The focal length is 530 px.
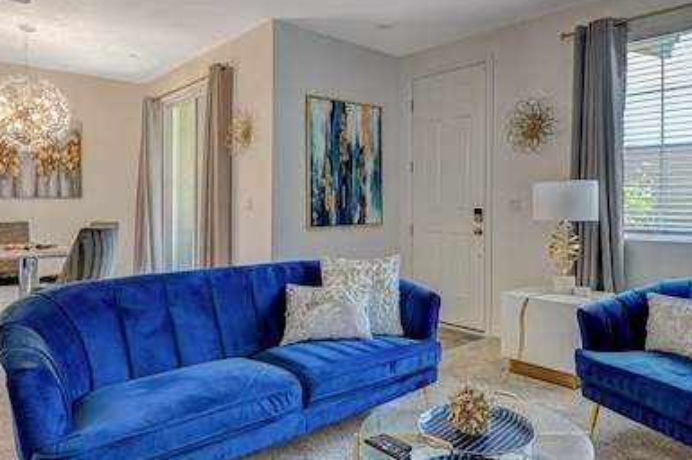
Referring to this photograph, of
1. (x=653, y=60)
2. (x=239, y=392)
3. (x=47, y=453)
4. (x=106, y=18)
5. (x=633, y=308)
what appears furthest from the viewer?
(x=106, y=18)

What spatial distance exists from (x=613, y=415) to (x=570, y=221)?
1.37 meters

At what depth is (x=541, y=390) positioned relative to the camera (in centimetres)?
335

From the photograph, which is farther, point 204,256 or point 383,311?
point 204,256

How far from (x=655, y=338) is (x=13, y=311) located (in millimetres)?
3042

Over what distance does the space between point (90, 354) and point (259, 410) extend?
804 mm

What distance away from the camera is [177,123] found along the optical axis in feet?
20.9

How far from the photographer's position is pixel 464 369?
3793 millimetres

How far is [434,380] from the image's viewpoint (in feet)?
9.97

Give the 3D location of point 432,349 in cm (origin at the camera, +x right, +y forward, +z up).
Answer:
(50, 300, -67)

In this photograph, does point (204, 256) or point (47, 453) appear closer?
point (47, 453)

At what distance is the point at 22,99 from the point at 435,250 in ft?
13.0

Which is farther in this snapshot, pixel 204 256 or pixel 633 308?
pixel 204 256

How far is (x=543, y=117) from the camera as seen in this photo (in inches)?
163

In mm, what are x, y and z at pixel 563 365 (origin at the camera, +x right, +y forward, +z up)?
(1424, 3392, -878)

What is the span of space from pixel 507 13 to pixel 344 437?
3.39 m

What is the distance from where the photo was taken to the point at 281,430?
242 centimetres

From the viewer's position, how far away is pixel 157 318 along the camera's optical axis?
2.71 metres

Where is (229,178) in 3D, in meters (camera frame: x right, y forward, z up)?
(-1.06, 4.93, 0.49)

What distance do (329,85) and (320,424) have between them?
3185 mm

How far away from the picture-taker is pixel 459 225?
492 cm

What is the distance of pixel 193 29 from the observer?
4.72 m

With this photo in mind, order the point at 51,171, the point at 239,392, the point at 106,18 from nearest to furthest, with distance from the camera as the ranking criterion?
the point at 239,392, the point at 106,18, the point at 51,171
